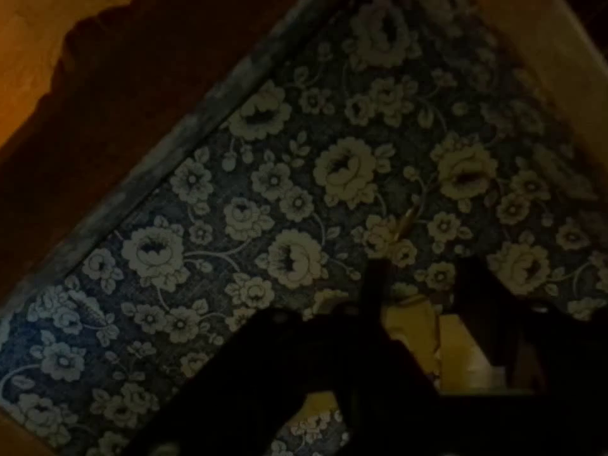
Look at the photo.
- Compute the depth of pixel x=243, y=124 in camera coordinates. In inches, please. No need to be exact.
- 6 in
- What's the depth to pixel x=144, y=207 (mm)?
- 164 mm
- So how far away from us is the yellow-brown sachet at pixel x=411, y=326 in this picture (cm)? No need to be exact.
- 17 cm
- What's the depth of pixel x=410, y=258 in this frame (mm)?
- 166 mm
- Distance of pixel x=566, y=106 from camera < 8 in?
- Yep
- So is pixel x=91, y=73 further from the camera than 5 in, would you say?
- Nope
